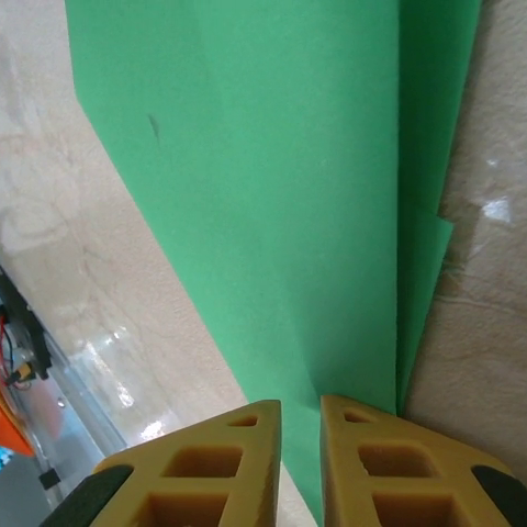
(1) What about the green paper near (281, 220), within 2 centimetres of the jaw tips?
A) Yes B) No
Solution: B) No
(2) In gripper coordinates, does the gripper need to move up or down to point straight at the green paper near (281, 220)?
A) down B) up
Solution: B) up
